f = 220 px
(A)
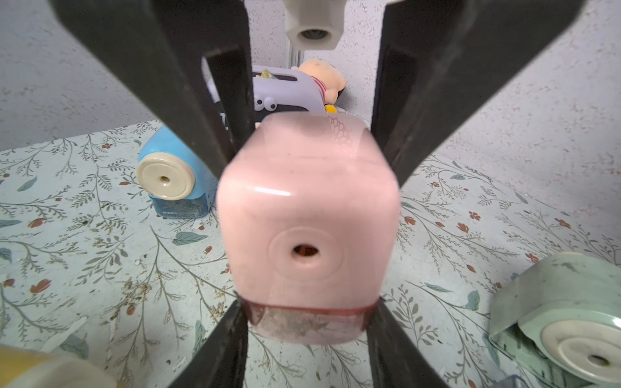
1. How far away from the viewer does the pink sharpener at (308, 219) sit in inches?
2.2 inches.
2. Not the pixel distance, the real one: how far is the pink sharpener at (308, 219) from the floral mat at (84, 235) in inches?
11.2 inches.
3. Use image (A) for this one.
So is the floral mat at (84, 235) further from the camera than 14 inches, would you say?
No.
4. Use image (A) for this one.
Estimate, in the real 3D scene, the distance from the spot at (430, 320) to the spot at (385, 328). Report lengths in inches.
7.0 inches.
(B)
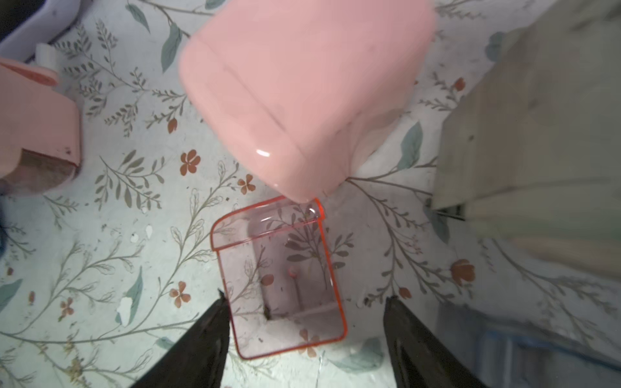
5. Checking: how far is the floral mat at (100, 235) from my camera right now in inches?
6.0 inches.
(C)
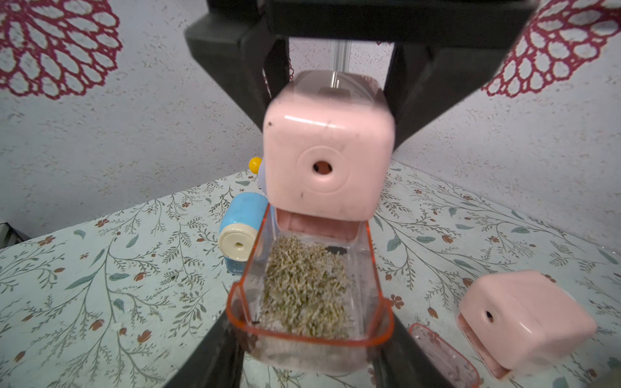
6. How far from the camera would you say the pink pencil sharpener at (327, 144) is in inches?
3.2 inches.
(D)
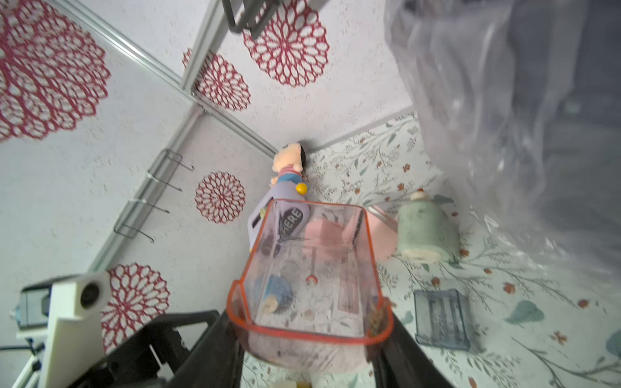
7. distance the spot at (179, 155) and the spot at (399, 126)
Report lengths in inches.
25.3 inches.
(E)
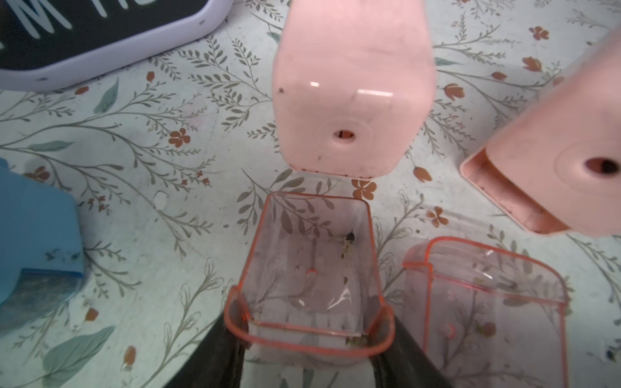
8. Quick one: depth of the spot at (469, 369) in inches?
4.1 inches.
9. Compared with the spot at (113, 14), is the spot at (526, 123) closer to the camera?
Yes.
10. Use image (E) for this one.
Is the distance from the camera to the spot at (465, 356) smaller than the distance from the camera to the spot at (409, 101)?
No.
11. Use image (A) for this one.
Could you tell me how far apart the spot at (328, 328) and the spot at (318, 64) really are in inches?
20.4 inches.
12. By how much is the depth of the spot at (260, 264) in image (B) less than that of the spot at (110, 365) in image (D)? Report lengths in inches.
2.4 inches.
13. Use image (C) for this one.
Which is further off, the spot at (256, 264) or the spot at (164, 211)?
The spot at (164, 211).
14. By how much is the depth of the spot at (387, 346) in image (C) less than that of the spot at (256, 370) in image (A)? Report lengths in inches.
3.3 inches.
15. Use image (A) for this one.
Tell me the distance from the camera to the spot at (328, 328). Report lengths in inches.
3.1 inches.
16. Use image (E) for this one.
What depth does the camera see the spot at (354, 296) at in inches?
4.4 inches.
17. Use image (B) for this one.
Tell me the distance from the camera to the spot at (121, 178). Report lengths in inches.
6.2 inches.
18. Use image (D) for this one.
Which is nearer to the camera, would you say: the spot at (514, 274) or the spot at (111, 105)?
The spot at (514, 274).
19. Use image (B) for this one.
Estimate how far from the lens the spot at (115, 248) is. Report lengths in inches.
5.9 inches.
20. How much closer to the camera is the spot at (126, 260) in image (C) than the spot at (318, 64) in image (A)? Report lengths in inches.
7.7 inches.
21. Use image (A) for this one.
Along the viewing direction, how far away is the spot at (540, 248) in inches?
11.3 inches.
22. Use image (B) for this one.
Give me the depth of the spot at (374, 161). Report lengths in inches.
5.0 inches.
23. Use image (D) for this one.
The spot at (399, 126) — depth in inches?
19.6 inches.
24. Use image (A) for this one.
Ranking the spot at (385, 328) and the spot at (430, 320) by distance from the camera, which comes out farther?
The spot at (430, 320).
